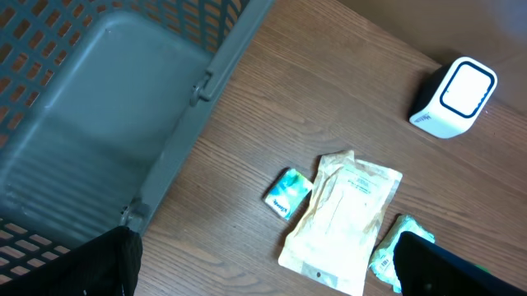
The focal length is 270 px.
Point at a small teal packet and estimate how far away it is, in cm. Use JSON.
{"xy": [291, 188], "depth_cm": 44.0}
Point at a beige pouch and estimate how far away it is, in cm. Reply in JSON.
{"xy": [330, 242], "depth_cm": 43.6}
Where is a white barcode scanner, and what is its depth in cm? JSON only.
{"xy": [458, 89], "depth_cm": 45.9}
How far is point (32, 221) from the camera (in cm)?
37.8
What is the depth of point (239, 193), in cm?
45.6
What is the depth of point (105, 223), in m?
0.398
